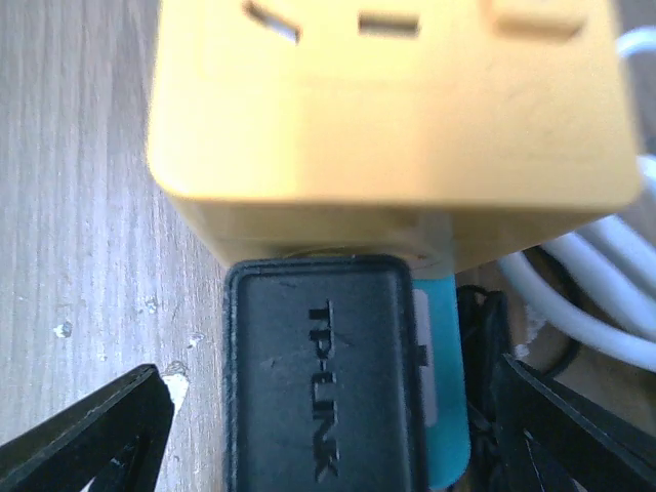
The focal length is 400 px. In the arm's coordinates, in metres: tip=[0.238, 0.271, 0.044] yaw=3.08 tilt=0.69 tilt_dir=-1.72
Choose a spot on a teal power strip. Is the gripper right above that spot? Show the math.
Teal power strip: at (436, 304)
Where the gripper would land: (331, 385)
Offset right in the picture ≈ 0.026 m
Offset up in the picture ≈ 0.019 m
Picture right, in the arm's axes = (cos(yaw), sin(yaw)) = (cos(3.08), sin(3.08)) = (-0.998, 0.062)
Picture up, in the arm's axes = (-sin(yaw), cos(yaw)) = (-0.062, -0.998)
Move = offset right × picture right + offset up × picture up = 0.026 × (-0.998, 0.062) + 0.019 × (-0.062, -0.998) = (-0.027, -0.017) m
New position = tip + move = (0.238, 0.271) + (-0.027, -0.017) = (0.211, 0.254) m
Distance to move = √((-0.027)² + (-0.017)²) = 0.032 m
Lined up (within 0.02 m)? 0.032 ≥ 0.02, so no
